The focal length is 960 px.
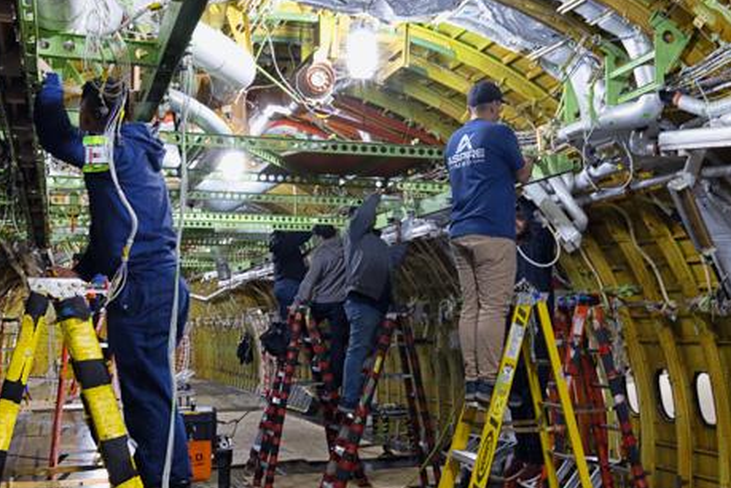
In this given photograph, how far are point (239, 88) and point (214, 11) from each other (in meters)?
1.57

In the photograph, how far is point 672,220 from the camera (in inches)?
363

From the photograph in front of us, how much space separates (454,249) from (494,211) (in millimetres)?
648

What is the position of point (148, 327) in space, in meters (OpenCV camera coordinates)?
(-1.22, 0.48, 5.76)

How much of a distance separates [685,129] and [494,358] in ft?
7.76

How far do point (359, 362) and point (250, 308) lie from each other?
2065 centimetres

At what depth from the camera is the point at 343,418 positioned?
1171cm

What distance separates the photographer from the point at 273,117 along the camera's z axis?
14.9m

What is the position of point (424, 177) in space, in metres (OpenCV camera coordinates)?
(0.74, -0.81, 11.79)

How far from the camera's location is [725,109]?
7.14 metres

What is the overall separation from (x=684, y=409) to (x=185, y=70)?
6.22 m

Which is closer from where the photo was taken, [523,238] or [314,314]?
[523,238]

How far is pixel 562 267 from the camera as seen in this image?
11233 mm

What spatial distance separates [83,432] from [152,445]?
16.2 m

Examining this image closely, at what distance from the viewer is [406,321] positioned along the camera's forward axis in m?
12.0

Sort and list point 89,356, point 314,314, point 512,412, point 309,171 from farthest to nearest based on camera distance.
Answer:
point 314,314 > point 309,171 > point 512,412 > point 89,356

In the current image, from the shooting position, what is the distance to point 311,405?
21800 millimetres

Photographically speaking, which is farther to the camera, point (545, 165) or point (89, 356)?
point (545, 165)

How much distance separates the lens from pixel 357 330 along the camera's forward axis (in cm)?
1180

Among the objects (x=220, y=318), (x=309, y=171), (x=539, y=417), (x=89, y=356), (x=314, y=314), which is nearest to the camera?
(x=89, y=356)

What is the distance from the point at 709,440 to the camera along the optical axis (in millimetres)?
9746

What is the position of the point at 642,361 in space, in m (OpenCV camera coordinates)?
(3.13, 1.32, 10.56)

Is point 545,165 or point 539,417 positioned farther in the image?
point 545,165
